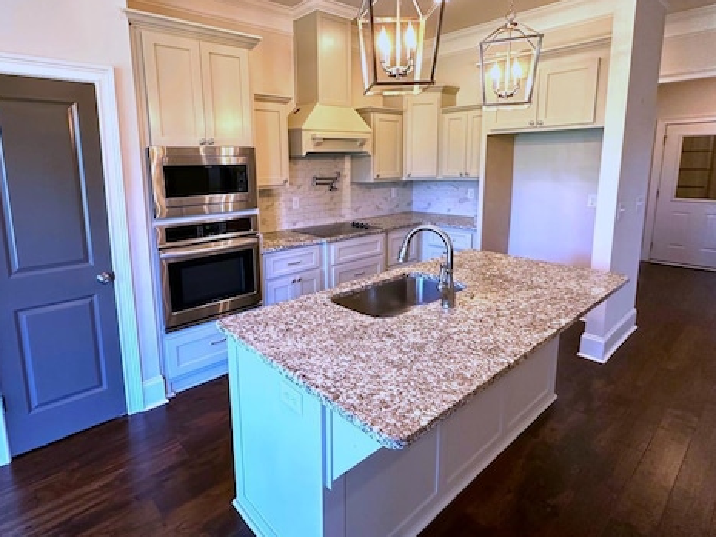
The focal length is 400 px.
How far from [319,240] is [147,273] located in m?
1.44

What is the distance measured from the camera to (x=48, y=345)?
6.68 feet

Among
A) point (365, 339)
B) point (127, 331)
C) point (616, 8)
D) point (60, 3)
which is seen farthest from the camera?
point (616, 8)

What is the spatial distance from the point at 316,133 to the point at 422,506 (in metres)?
2.80

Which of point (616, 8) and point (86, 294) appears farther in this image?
point (616, 8)

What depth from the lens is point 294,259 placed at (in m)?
3.26

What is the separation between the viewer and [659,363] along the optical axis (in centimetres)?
335

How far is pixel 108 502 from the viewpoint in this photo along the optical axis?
184 cm

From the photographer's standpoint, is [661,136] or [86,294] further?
[661,136]

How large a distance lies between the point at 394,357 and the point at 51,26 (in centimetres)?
224

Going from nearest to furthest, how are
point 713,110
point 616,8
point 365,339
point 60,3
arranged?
point 365,339 → point 60,3 → point 616,8 → point 713,110

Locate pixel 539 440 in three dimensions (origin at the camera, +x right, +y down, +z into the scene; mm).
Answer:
(967, 922, 2447)

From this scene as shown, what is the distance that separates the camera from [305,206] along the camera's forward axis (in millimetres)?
3959

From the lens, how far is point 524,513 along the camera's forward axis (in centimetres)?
198

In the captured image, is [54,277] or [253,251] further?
[253,251]

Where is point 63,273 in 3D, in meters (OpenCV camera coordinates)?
(-1.58, 0.02, 2.00)

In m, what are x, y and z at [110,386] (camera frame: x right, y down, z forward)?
(-1.49, 0.70, 2.32)

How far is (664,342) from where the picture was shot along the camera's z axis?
372 cm

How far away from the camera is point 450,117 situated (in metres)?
4.23

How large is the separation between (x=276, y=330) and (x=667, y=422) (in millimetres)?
2480

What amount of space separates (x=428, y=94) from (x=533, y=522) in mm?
3661

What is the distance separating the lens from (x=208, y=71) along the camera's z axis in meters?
2.41

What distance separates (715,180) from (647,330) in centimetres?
318
